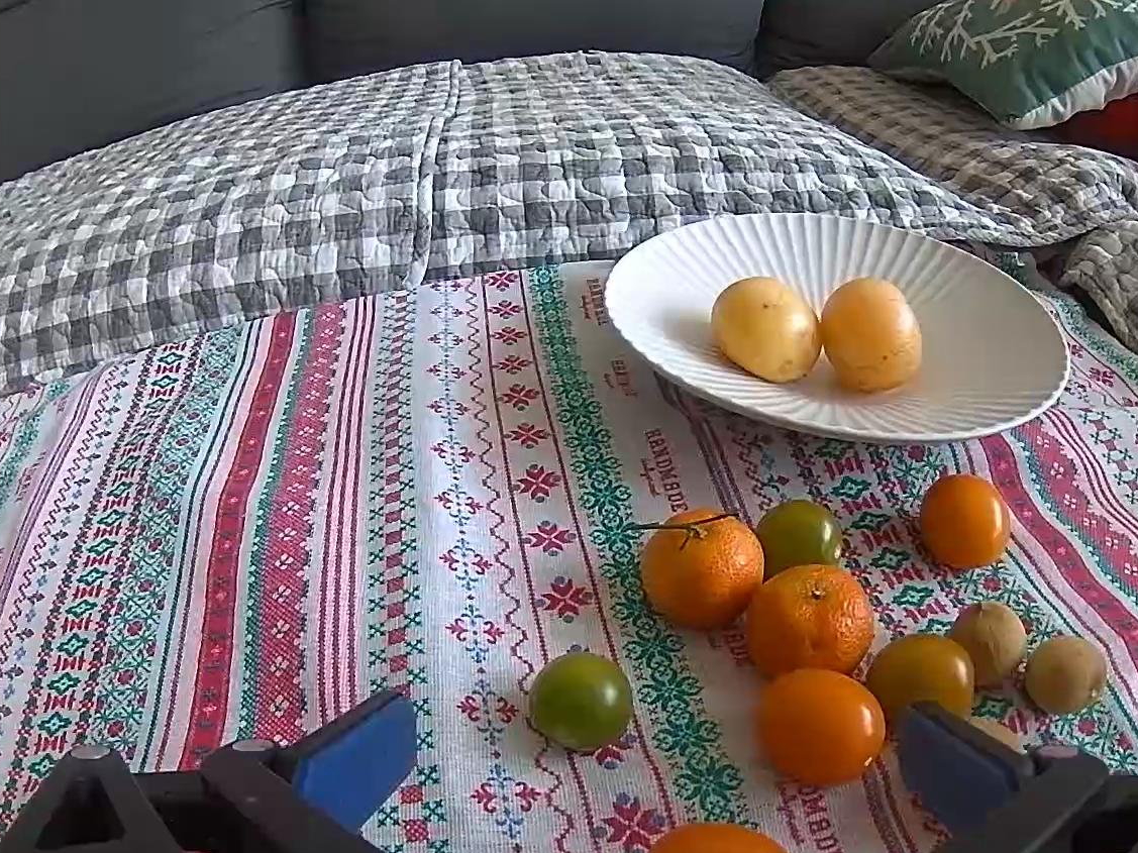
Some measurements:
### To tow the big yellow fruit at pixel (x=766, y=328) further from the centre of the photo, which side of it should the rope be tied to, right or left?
right

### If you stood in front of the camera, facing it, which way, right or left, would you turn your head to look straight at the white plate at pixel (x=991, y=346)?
left

